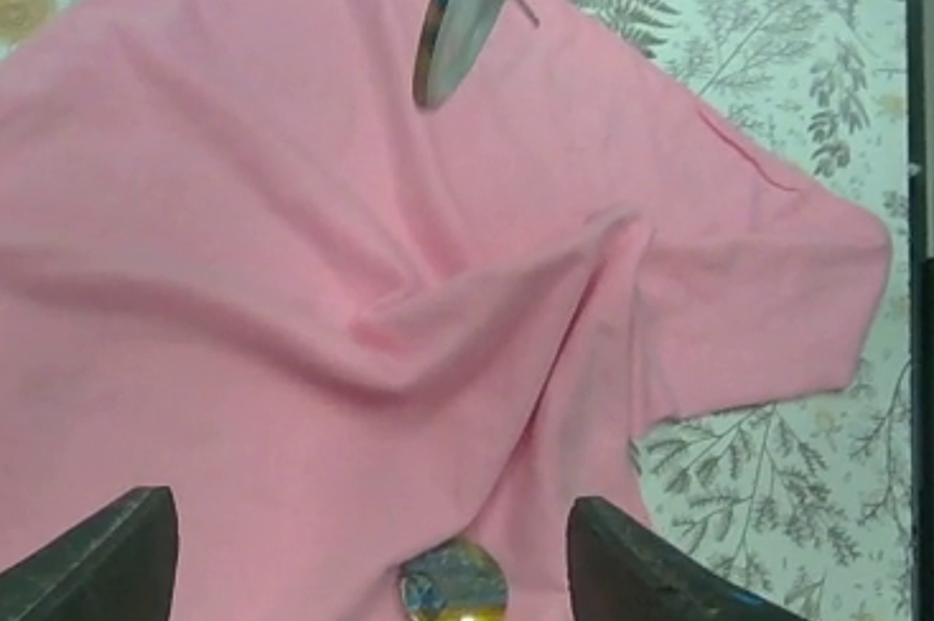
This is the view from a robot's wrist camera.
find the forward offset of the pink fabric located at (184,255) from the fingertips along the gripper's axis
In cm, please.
Roughly 23.7 cm
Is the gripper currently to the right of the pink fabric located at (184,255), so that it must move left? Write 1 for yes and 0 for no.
1
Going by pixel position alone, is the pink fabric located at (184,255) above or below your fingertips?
Above
